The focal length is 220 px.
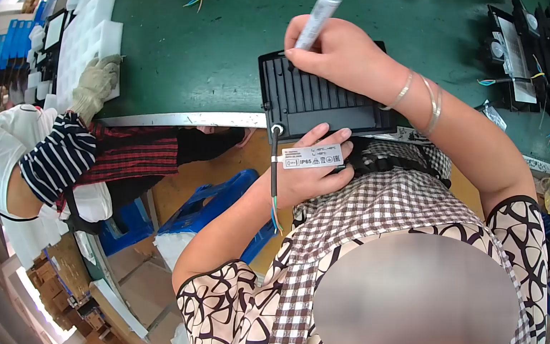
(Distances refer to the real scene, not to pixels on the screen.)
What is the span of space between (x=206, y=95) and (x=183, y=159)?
0.47m

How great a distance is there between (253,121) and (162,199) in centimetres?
151.6

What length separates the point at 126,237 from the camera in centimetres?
127.7

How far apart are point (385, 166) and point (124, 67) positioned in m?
0.57

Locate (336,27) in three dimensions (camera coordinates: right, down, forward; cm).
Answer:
(5.5, -13.3, 16.4)

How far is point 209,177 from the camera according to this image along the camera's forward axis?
1.39m

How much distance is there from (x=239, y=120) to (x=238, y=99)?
0.117 ft

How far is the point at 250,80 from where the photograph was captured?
0.32 m

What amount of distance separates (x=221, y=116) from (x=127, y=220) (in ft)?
4.62

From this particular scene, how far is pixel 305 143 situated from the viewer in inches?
10.51

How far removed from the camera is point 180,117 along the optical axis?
1.173 ft

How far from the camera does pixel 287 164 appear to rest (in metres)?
0.25

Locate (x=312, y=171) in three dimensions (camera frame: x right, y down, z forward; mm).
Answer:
(47, 0, 270)

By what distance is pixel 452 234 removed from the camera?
12.9 cm

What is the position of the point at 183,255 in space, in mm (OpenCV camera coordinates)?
(-149, 134, 316)

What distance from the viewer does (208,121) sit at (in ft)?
1.12

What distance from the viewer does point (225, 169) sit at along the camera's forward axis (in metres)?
1.28

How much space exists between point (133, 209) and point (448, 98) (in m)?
1.73
